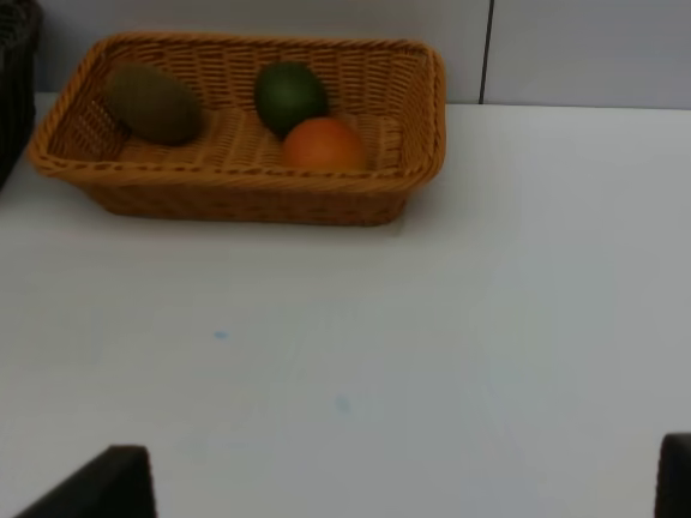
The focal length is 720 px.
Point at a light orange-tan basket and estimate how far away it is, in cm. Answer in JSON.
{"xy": [241, 180], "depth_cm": 48.9}
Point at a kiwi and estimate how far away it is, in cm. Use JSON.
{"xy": [151, 104], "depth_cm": 57.6}
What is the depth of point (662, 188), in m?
0.587
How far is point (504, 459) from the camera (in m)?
0.419
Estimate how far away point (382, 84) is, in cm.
63.3
